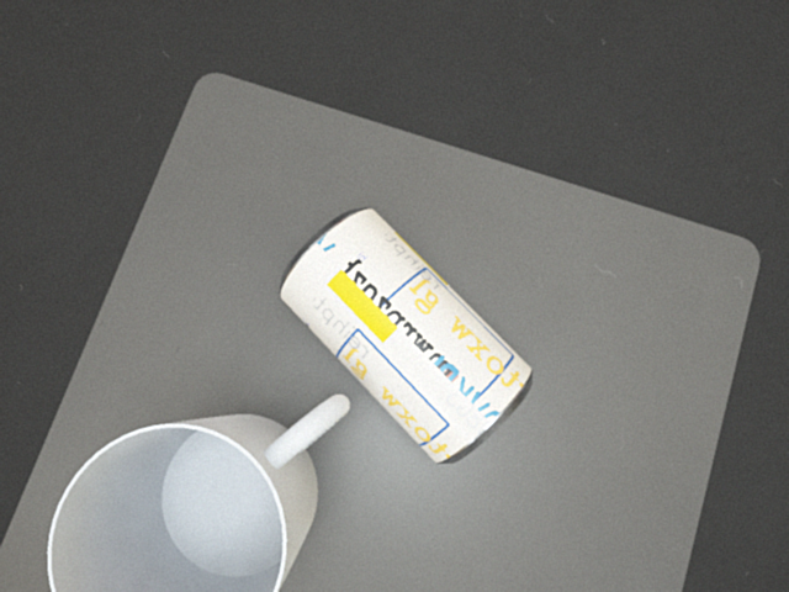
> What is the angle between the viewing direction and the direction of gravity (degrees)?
approx. 9 deg
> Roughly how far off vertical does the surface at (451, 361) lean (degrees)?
approx. 83 deg
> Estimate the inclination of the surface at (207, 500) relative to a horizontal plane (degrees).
approx. 0 deg
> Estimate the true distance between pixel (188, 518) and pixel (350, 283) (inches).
approx. 6 inches
